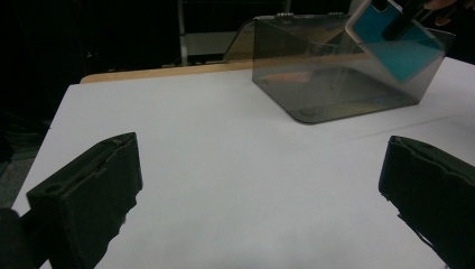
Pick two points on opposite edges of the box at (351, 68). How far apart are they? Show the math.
Actual size ≈ 25.7 cm
Edge pixels: (253, 68), (437, 68)
Apparent size = 437 - 253 = 184 px
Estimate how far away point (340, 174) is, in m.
0.236
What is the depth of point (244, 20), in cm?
182.1
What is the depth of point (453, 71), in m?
0.507
